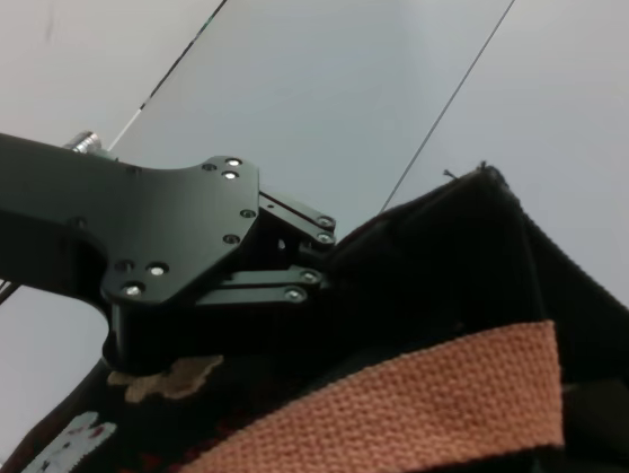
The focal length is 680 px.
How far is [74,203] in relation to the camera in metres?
0.180

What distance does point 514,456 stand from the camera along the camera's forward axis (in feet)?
0.416

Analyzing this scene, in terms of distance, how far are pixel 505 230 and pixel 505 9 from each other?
0.631 metres

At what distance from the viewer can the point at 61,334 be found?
736 mm

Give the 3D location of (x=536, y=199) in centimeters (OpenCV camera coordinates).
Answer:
(19.3, -3.2, 59.5)

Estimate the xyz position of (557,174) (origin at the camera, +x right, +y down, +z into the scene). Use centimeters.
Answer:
(21.3, -5.4, 59.8)

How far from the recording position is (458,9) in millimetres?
736

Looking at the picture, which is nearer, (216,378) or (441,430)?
(441,430)

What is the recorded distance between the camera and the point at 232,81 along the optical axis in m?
0.828

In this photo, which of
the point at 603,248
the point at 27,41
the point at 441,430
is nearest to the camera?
the point at 441,430

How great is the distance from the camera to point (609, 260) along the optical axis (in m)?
0.544

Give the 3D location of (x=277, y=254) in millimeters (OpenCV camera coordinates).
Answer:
(-11, 5, 203)

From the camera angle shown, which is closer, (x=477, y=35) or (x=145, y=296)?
(x=145, y=296)

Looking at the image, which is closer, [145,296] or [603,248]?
[145,296]

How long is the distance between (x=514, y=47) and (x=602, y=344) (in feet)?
1.888

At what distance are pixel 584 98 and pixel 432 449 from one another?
57.4 cm

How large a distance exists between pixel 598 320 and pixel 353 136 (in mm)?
564

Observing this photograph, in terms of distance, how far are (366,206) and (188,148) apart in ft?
0.843

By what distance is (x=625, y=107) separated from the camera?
60.4cm

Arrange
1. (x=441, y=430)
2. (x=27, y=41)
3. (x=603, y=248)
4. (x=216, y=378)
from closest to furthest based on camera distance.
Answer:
(x=441, y=430) < (x=216, y=378) < (x=603, y=248) < (x=27, y=41)

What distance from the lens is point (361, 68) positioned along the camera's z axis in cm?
75.3

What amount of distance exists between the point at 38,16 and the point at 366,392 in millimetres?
781

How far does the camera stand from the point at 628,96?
0.608 m
